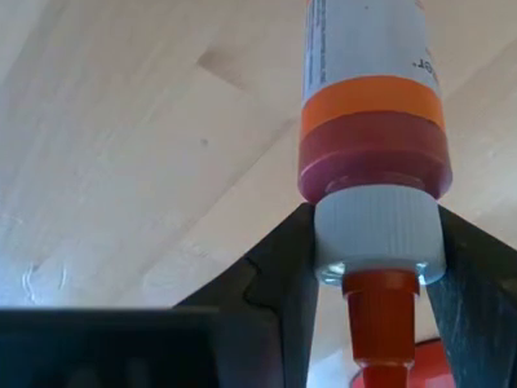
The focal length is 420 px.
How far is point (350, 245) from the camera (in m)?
0.081
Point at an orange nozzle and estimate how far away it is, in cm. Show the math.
Position in the image: (380, 291)
Edges: (350, 328), (412, 328)
Span in pixels = 412 - 350 = 62 px
Actual span ≈ 1.2 cm
Distance from the camera = focal length * actual span / span in pixels = 420 * 1.2 / 62 = 8.1 cm
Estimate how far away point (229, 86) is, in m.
0.158
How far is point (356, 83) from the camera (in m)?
0.092
